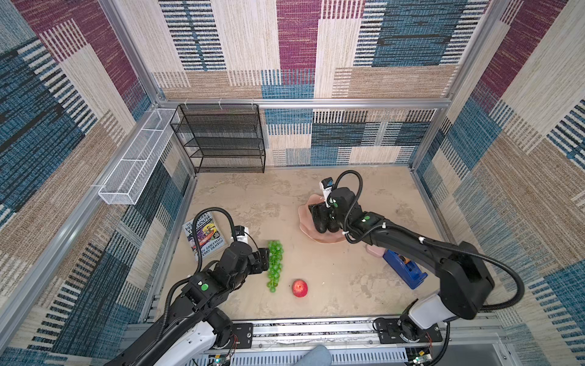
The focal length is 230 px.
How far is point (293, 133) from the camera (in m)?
1.121
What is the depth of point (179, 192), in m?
1.146
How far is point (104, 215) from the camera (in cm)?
69.6
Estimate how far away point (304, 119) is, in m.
1.061
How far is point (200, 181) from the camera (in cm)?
119.0
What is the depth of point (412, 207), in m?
1.067
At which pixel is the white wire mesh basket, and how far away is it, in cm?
(125, 184), 71.8 cm
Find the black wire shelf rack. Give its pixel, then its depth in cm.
(218, 138), 112.9 cm
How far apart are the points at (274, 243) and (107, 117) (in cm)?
68.6
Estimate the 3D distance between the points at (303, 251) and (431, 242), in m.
0.518
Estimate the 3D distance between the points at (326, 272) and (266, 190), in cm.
48.4
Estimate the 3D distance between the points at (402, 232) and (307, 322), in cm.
46.7
